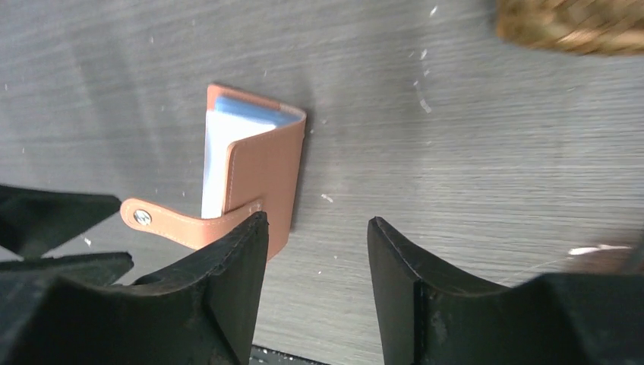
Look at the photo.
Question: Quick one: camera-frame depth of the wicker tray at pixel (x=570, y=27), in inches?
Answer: Somewhere near 4.3 in.

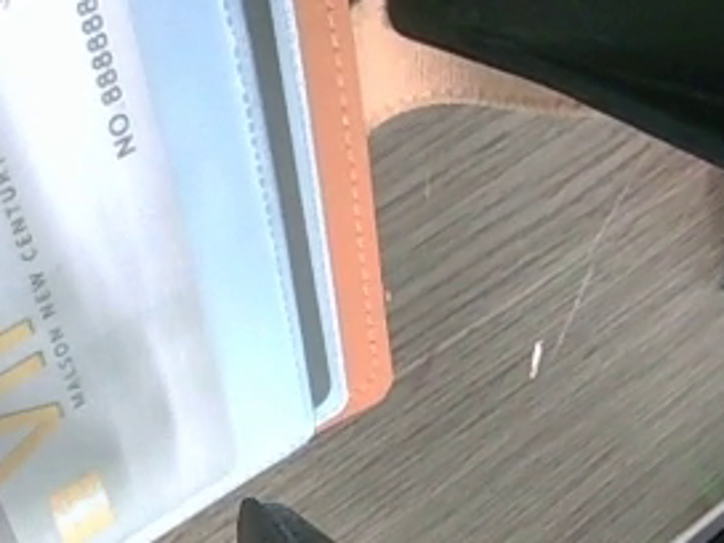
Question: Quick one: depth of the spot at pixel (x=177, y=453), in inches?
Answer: Somewhere near 6.7 in.

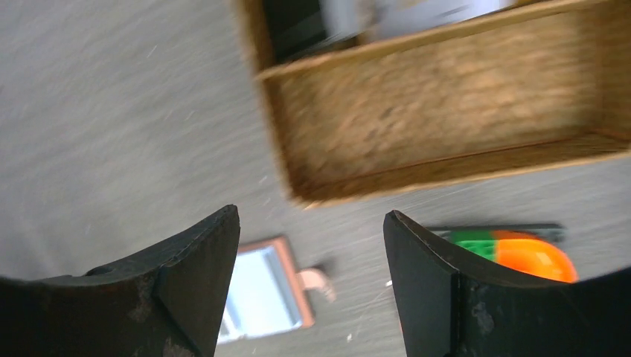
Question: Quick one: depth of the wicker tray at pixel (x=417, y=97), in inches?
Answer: Somewhere near 10.7 in.

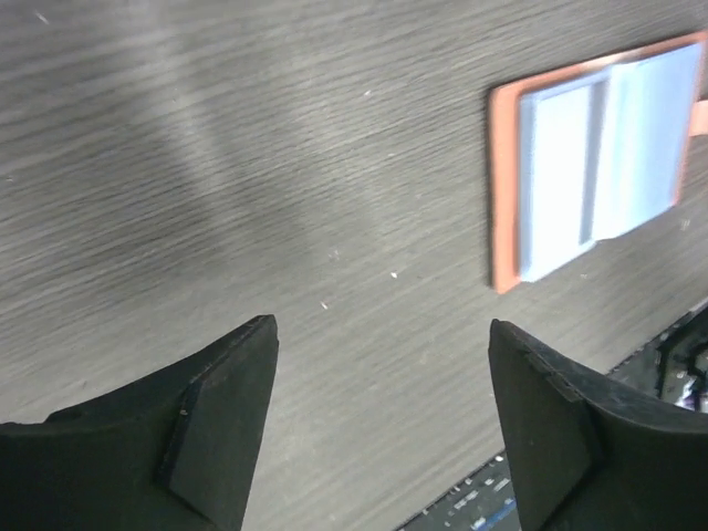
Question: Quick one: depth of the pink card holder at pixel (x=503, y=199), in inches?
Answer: Somewhere near 8.8 in.

